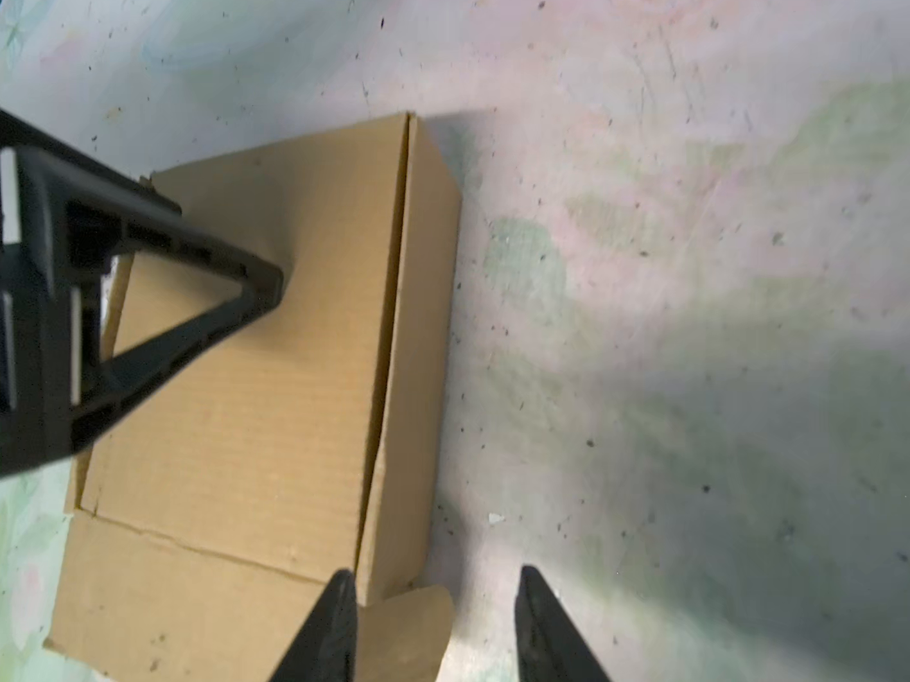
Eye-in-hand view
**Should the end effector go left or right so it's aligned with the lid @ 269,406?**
left

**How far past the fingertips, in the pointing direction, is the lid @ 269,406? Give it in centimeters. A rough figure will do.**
7

